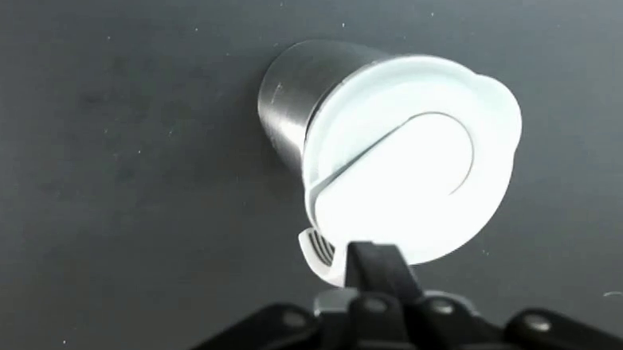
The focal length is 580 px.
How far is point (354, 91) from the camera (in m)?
0.227
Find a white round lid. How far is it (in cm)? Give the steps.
Pixel: (417, 124)
Edge pixels: (307, 140), (510, 175)
Size in pixels = sqrt((510 - 307)**2 + (175 - 140)**2) = 206 px
Actual size ~ 8.4 cm
Distance from the camera = focal length * actual size / size in pixels = 580 * 8.4 / 206 = 23.7 cm
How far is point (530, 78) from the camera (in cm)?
47.2
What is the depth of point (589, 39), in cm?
46.7
